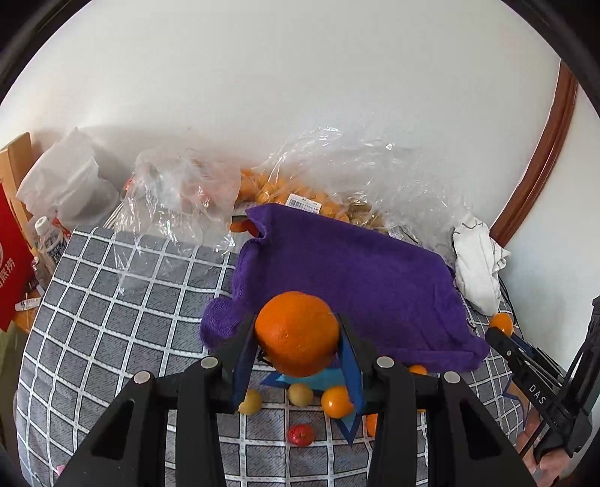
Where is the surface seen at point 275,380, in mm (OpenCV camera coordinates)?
(-20, 118, 205)

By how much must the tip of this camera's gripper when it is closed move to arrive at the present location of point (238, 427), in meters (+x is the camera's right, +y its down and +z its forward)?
(-0.052, 0.115, 0.032)

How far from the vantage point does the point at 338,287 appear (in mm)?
303

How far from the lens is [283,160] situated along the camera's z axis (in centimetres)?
36.9

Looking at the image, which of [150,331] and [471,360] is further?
[471,360]

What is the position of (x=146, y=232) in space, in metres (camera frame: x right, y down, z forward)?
(-0.200, -0.038, 0.259)

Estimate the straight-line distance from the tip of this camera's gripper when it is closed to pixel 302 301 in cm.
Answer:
3.4

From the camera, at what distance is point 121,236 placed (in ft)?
0.791

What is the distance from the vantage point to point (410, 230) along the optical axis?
0.393m

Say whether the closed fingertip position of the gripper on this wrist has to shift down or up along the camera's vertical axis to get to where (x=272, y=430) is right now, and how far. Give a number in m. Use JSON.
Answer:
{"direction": "down", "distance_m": 0.121}

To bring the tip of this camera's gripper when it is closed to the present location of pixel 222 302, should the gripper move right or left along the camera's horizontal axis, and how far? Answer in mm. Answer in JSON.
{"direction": "left", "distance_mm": 67}

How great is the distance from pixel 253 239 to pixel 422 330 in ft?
0.860

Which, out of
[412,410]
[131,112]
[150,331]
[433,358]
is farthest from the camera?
[131,112]

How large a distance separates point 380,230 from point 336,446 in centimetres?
33.4

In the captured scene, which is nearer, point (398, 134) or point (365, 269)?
point (365, 269)

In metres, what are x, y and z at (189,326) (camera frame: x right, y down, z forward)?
(-0.112, 0.069, 0.216)

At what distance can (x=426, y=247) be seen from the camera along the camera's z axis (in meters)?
0.413

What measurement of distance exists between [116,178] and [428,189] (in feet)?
2.283

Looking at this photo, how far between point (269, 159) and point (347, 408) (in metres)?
0.384

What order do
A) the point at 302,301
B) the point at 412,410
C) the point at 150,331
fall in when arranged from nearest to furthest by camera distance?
the point at 412,410, the point at 302,301, the point at 150,331

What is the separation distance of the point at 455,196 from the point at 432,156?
10.3cm

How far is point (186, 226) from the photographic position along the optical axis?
27.8cm

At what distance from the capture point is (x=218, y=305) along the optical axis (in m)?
0.198

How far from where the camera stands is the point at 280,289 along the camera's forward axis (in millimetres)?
277

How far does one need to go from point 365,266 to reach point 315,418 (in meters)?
0.233

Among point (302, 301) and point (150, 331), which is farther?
point (150, 331)

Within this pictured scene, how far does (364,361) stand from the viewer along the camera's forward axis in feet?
0.242
